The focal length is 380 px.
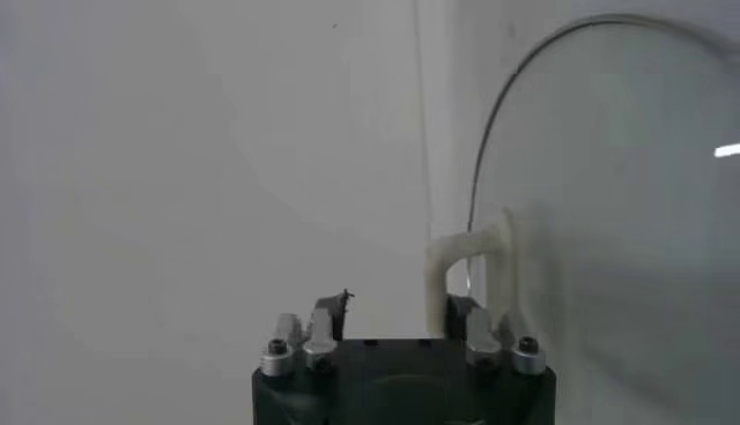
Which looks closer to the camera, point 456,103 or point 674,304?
point 674,304

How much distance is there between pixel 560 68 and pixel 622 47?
4.8 cm

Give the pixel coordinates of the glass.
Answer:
(614, 196)

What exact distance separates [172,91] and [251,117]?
115 mm

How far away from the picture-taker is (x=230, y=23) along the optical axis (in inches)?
21.41

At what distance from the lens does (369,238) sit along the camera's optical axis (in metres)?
0.536

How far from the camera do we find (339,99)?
0.547 meters

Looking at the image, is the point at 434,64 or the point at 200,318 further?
the point at 200,318

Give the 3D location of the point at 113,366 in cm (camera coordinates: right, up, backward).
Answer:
(-34.0, -20.1, -49.6)

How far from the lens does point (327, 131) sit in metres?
0.543

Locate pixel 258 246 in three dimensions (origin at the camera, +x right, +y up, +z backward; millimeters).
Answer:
(-156, -45, -523)

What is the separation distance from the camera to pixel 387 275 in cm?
53.4

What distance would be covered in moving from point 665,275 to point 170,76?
596 millimetres

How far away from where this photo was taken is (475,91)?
0.330 m

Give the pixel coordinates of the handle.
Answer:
(470, 248)

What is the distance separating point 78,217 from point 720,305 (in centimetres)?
63.9

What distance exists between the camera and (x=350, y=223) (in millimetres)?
535

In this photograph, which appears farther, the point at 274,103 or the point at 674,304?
the point at 274,103

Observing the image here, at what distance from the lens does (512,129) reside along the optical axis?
0.260 m
